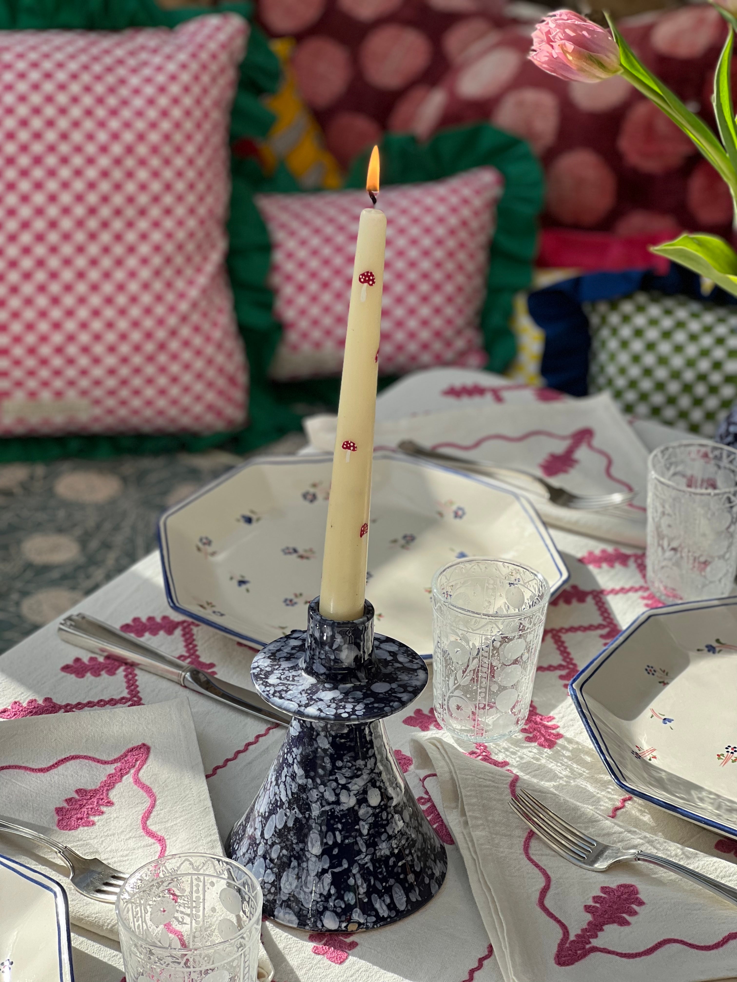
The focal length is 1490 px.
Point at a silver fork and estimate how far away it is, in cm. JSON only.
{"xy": [517, 471], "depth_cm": 113.6}
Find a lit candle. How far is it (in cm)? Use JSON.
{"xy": [356, 421], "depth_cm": 70.5}
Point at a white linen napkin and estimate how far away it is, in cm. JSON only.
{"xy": [537, 449], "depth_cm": 120.1}
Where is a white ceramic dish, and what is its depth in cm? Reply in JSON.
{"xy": [283, 541], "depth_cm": 106.9}
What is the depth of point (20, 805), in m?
0.81
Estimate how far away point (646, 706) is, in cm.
89.9
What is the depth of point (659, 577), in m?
1.01
